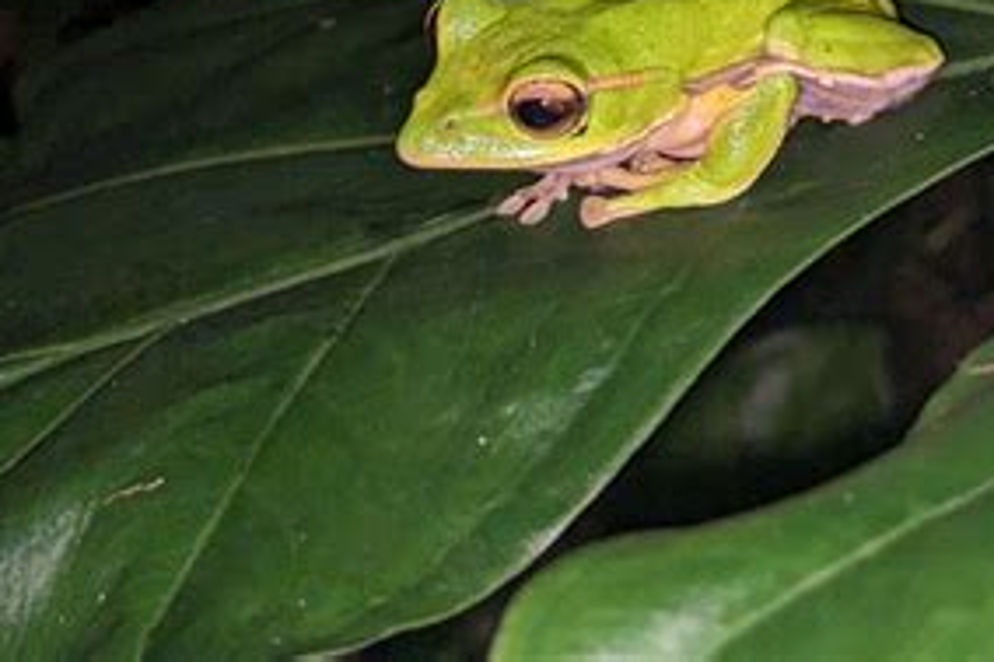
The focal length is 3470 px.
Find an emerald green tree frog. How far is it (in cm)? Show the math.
Location: (659, 78)
Opposite edges: (400, 134), (925, 36)
Size in the image = sqrt((925 - 400)^2 + (134 - 36)^2) = 534 px
Real size ≈ 5.0 cm
Depth = focal length * real size / size in the image = 3470 * 5.0 / 534 = 32.5 cm
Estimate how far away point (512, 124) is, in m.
0.324
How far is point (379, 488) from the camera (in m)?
0.270
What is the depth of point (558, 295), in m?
0.277
